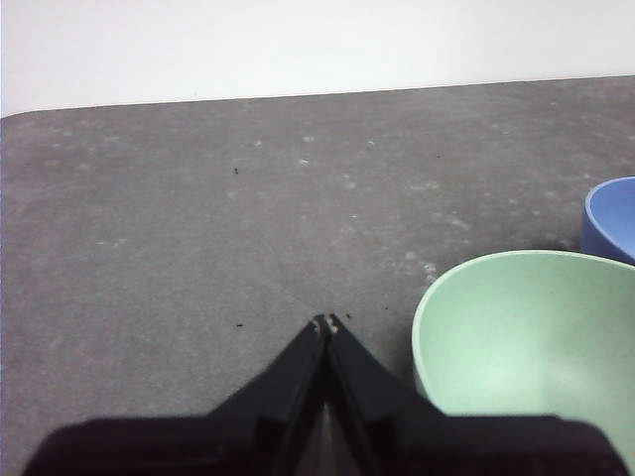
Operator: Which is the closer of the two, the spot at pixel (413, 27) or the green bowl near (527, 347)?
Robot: green bowl near (527, 347)
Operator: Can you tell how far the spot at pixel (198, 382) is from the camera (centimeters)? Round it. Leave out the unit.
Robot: 27
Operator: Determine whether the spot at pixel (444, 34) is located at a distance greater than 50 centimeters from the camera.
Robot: Yep.
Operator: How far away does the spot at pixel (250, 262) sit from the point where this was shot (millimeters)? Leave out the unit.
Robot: 369
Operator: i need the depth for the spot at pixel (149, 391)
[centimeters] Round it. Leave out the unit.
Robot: 26
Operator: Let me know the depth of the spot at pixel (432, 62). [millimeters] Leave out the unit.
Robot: 795
